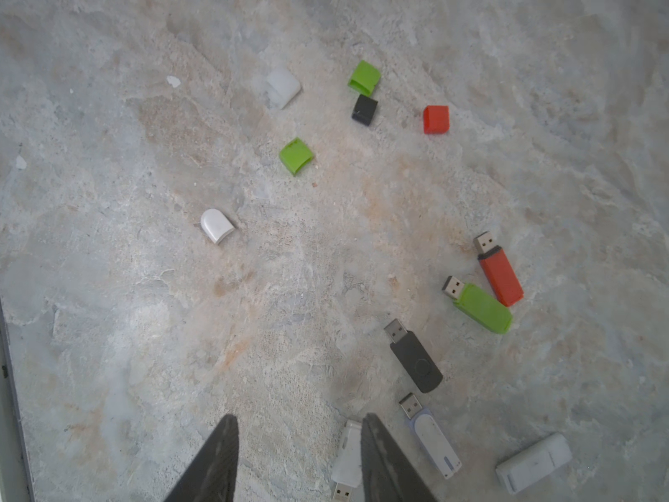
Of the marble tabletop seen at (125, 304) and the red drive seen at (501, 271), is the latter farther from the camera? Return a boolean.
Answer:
true
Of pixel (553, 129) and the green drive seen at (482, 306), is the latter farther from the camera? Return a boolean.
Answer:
false
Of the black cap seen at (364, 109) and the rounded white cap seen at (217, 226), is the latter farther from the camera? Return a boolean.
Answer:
false
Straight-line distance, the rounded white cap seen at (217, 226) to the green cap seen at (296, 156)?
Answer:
approx. 7.2 cm
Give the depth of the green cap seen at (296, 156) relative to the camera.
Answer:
approx. 20.2 cm
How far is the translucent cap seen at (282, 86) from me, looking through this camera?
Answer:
approx. 21.0 cm
